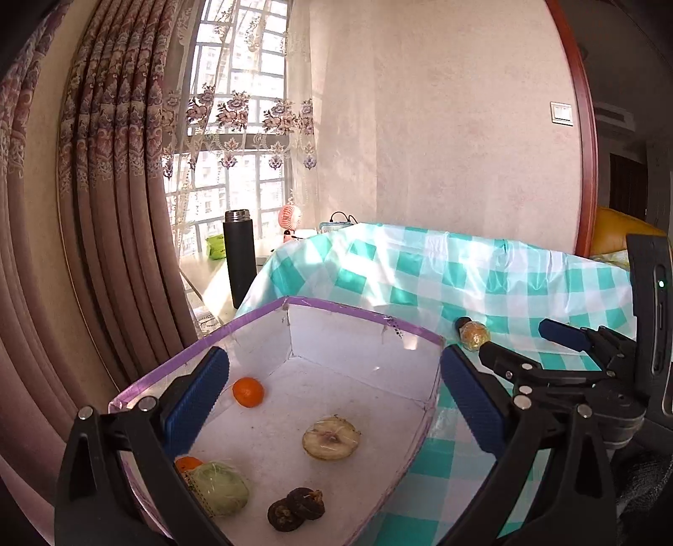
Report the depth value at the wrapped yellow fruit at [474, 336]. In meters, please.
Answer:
0.41 m
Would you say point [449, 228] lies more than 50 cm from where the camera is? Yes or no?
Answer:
Yes
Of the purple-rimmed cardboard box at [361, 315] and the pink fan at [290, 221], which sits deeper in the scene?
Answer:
The pink fan
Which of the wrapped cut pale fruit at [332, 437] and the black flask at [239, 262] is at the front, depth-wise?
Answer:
The wrapped cut pale fruit
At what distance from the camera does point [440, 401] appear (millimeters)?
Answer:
319 mm
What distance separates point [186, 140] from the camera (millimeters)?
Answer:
755 mm
